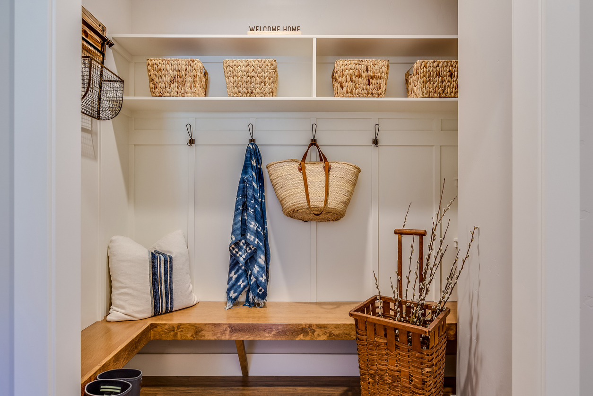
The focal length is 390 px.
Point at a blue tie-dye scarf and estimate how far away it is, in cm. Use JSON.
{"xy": [249, 237], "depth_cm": 223.4}
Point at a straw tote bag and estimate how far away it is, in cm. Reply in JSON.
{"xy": [313, 187], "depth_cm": 213.9}
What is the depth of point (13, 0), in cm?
132.7
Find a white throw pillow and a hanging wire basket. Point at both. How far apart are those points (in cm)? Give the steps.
White throw pillow: pixel (149, 278), depth ≈ 207.5 cm
Hanging wire basket: pixel (100, 90), depth ≈ 191.5 cm
Gap across the image ≈ 97.6 cm
Depth gap = 207.5 - 191.5 = 16.0 cm
Straight-line distance = √(gap across the image² + depth gap²) = √(97.6² + 16.0²) = 98.9 cm
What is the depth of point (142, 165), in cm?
239.0
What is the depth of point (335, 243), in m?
2.398
